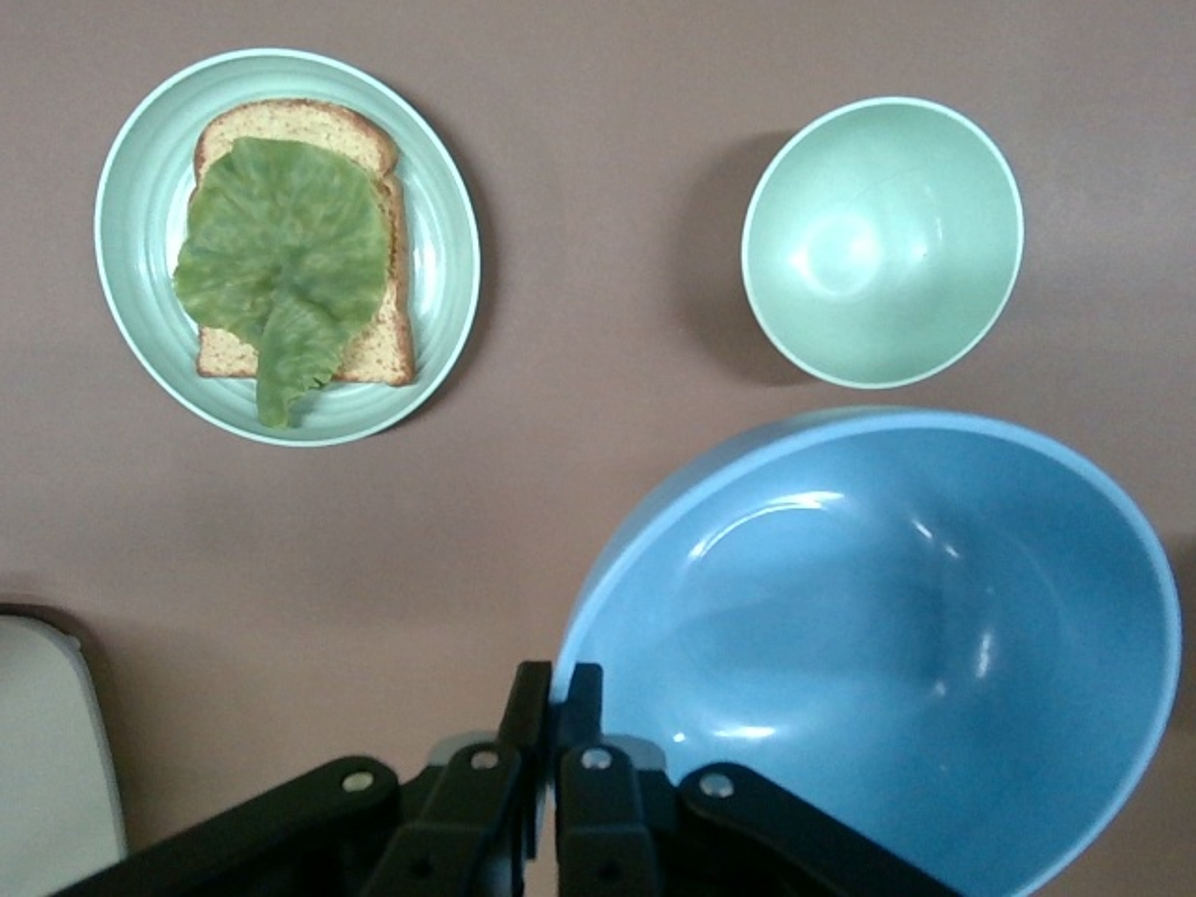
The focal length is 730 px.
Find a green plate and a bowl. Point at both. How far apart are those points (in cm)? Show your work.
Green plate: pixel (146, 182), depth ≈ 37.7 cm
Bowl: pixel (882, 228), depth ≈ 38.7 cm
Gap across the image ≈ 39.1 cm
Depth gap = 38.7 − 37.7 = 1.0 cm
Straight-line distance = √(gap across the image² + depth gap²) = √(39.1² + 1.0²) = 39.1 cm
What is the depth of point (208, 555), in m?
0.438
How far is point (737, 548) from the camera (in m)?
0.189
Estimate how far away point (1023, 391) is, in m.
0.417
